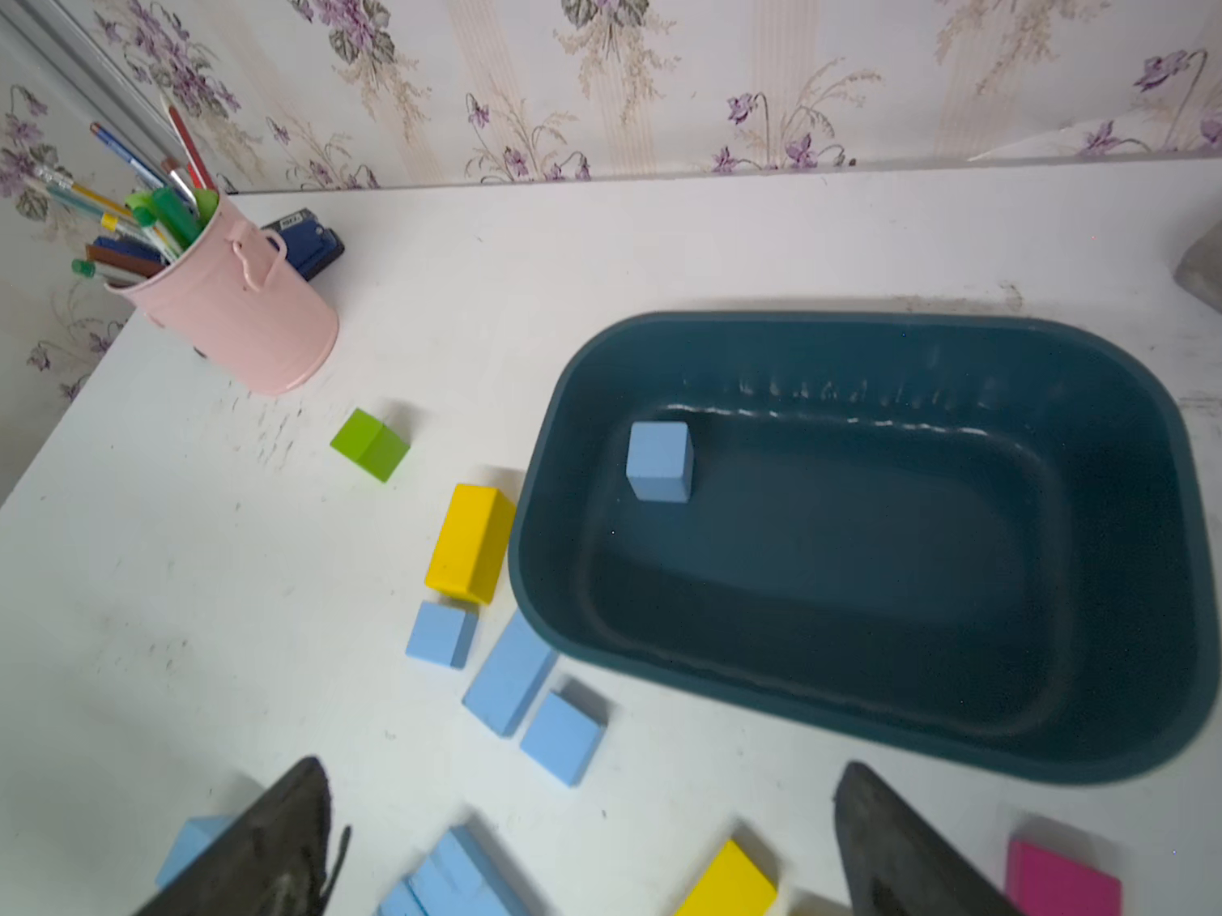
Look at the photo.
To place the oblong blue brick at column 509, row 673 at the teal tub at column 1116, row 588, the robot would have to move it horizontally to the right in the image.
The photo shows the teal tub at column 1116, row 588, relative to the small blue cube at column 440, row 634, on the right.
